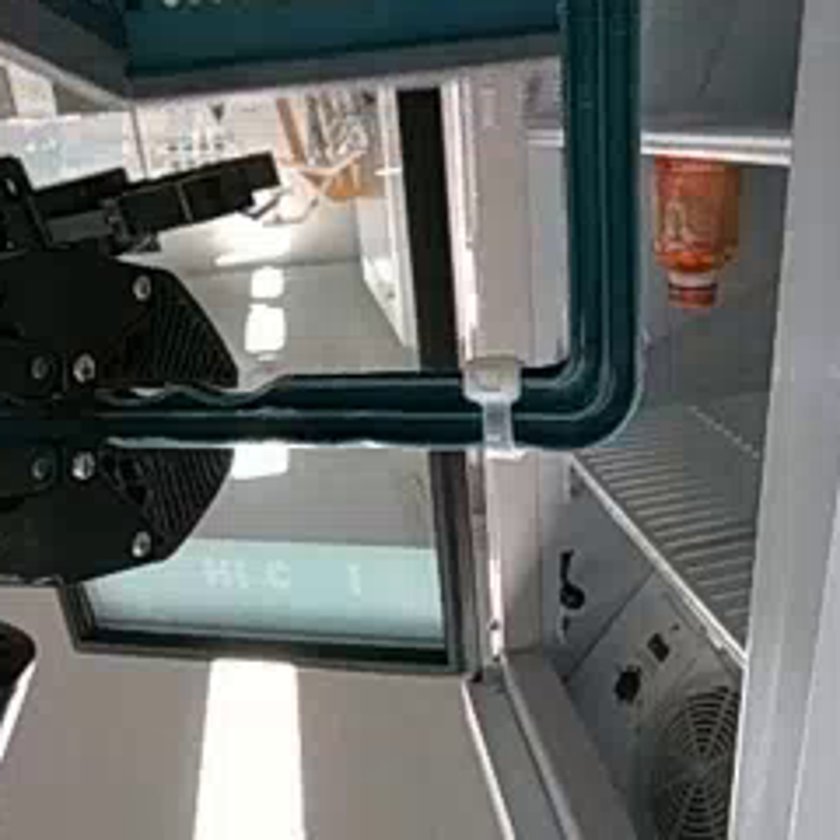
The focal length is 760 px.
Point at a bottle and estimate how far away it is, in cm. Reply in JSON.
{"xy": [698, 183], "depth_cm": 54.8}
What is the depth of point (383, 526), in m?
0.883
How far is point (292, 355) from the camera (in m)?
0.841
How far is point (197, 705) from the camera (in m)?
1.904
